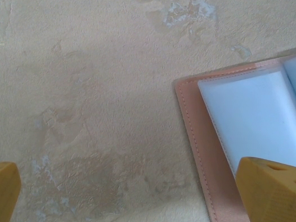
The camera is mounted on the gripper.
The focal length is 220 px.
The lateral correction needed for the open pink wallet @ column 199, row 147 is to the right.
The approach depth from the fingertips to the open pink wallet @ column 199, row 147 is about 5.0 centimeters.
